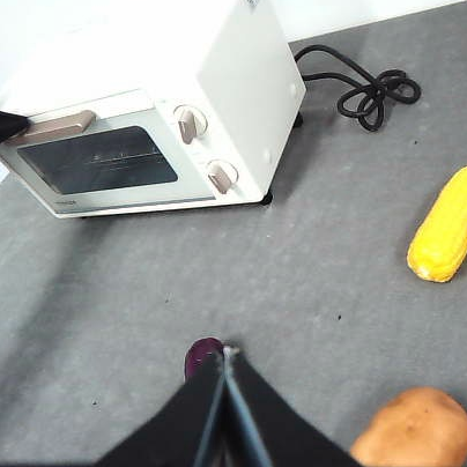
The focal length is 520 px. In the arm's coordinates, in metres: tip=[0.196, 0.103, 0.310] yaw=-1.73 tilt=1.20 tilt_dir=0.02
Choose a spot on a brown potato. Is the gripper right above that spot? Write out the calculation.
Brown potato: pixel (422, 431)
Where the gripper would land: below the image
Offset right in the image ~ 0.035 m
Offset up in the image ~ 0.092 m
Image right, in the arm's axes = (cos(yaw), sin(yaw)) = (cos(-1.73), sin(-1.73)) = (-0.159, -0.987)
Image up, in the arm's axes = (-sin(yaw), cos(yaw)) = (0.987, -0.159)
Move = offset right * image right + offset up * image up = 0.035 * (-0.159, -0.987) + 0.092 * (0.987, -0.159) = (0.085, -0.049) m
Target = tip + move = (0.196, 0.103) + (0.085, -0.049) = (0.281, 0.054) m
Length of the move = sqrt(0.085**2 + (-0.049)**2) = 0.098 m
Lined up (within 0.02 m)? 0.098 >= 0.02, so no
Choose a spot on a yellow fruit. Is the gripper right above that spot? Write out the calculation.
Yellow fruit: pixel (443, 238)
Where the gripper would land: below the image
Offset right in the image ~ 0.093 m
Offset up in the image ~ 0.254 m
Image right, in the arm's axes = (cos(yaw), sin(yaw)) = (cos(-1.73), sin(-1.73)) = (-0.159, -0.987)
Image up, in the arm's axes = (-sin(yaw), cos(yaw)) = (0.987, -0.159)
Move = offset right * image right + offset up * image up = 0.093 * (-0.159, -0.987) + 0.254 * (0.987, -0.159) = (0.236, -0.132) m
Target = tip + move = (0.196, 0.103) + (0.236, -0.132) = (0.432, -0.029) m
Length of the move = sqrt(0.236**2 + (-0.132)**2) = 0.270 m
Lined up (within 0.02 m)? 0.270 >= 0.02, so no
